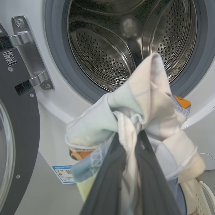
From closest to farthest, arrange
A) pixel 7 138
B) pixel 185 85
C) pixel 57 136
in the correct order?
pixel 7 138 < pixel 185 85 < pixel 57 136

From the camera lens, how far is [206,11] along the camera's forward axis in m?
0.22

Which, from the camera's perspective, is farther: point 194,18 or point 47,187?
point 47,187

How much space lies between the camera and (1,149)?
0.758ft

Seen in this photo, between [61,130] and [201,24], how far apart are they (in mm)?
382

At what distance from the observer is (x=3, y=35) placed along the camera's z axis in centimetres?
23.0

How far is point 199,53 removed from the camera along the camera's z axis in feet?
0.88

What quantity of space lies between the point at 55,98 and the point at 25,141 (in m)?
0.11

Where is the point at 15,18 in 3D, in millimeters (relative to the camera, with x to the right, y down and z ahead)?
(-148, -144, 255)

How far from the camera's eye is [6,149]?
238mm

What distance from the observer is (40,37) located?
27.4cm

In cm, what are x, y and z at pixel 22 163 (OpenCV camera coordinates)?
(-14.2, 9.4, 27.4)

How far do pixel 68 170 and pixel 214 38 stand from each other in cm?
51.6

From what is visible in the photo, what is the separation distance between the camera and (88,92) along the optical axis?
33.8 cm

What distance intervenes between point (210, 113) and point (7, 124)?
401mm

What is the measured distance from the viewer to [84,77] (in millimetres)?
342

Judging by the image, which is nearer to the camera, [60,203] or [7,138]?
[7,138]
